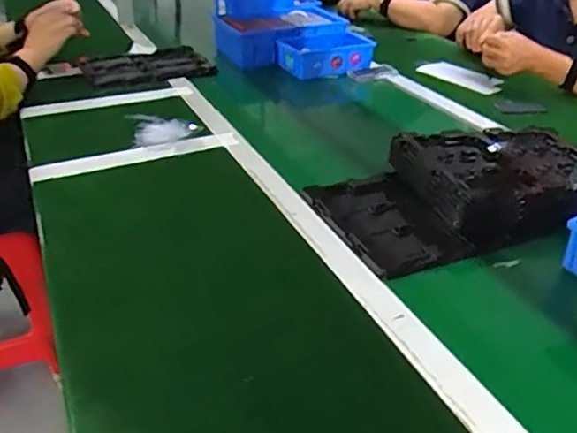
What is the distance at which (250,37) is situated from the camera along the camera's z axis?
132.4 cm

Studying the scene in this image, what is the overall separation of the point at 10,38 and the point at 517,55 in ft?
3.539

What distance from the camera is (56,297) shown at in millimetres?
984

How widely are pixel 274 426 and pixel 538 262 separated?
416 mm

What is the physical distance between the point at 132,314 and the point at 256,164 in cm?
35.8

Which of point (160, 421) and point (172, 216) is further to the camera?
point (172, 216)

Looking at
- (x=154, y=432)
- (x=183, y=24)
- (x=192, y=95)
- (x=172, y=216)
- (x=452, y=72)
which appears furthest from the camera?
(x=183, y=24)

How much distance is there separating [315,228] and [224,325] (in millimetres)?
395

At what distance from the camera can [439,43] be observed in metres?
1.433

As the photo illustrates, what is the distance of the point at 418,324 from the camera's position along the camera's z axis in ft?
1.976

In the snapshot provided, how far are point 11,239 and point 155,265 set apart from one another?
455mm

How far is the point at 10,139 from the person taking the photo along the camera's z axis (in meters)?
1.078

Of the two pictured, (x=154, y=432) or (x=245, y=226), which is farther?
(x=245, y=226)

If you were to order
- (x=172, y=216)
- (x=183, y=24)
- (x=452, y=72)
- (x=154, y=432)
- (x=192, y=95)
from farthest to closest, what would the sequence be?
(x=183, y=24), (x=452, y=72), (x=192, y=95), (x=172, y=216), (x=154, y=432)

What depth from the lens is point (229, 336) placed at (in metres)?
1.088

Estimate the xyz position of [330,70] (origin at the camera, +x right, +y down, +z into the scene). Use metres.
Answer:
(0.096, -0.330, 1.293)

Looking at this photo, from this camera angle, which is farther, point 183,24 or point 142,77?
point 183,24

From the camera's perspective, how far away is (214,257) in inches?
40.52

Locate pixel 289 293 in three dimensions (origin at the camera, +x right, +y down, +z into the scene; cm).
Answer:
(0.2, 14.8, 109.6)

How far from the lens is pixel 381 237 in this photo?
76.4 centimetres

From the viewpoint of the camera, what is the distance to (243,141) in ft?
3.286

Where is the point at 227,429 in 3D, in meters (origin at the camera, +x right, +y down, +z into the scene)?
(-0.050, 0.176, 0.472)

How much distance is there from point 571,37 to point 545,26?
8.2 cm
